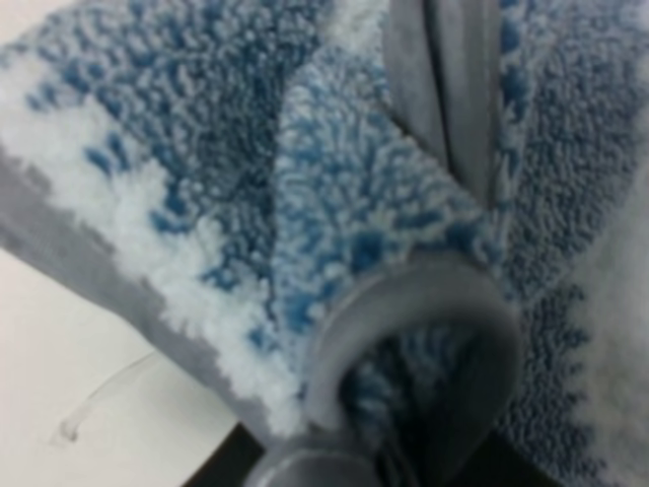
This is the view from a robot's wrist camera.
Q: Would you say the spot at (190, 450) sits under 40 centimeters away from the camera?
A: yes
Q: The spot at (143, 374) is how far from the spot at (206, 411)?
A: roughly 2 centimeters
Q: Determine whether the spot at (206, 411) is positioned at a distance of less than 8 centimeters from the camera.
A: no
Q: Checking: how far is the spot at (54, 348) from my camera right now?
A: That's 16 centimeters.
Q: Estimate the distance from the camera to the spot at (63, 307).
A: Depth: 16 centimeters.
